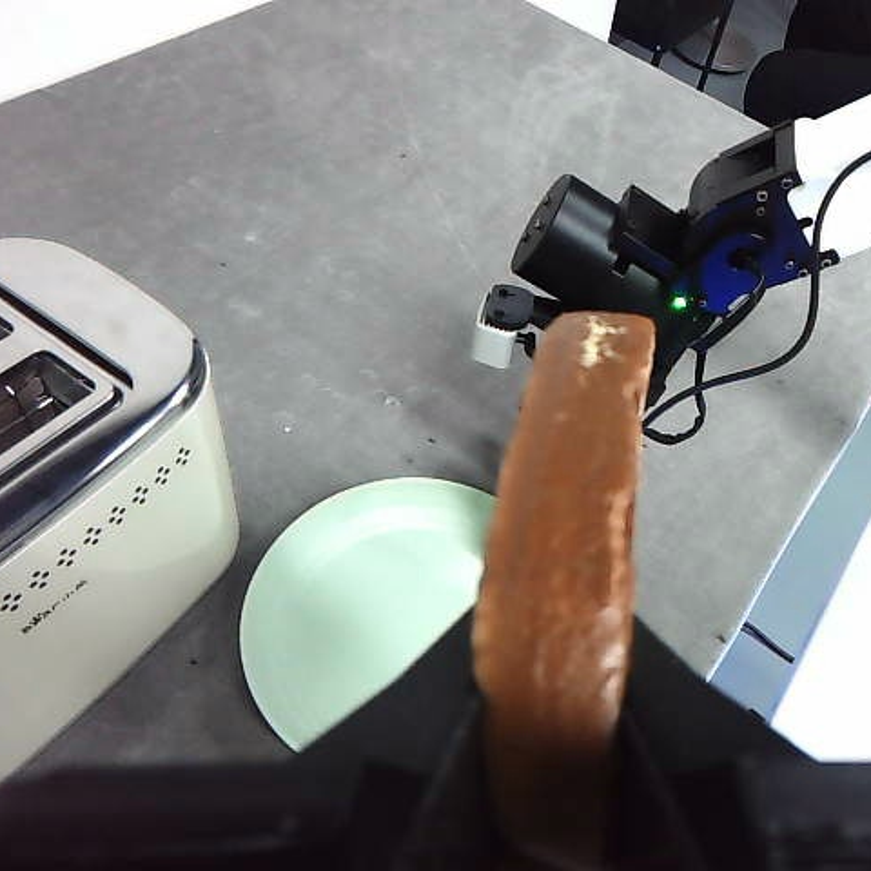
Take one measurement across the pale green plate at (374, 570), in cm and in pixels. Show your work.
Physical size: about 18.5 cm
Opposite edges: (250, 691), (463, 485)
Size in pixels = sqrt((463 - 250)^2 + (691 - 485)^2) = 296 px
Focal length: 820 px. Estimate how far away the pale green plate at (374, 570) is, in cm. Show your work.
Depth = focal length * physical size / size in pixels = 820 * 18.5 / 296 = 51.2 cm
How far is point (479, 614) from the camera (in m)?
0.090
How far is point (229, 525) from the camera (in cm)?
48.5
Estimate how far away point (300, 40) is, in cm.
89.1
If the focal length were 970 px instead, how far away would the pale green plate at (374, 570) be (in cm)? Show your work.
Depth = focal length * physical size / size in pixels = 970 * 18.5 / 296 = 60.6 cm
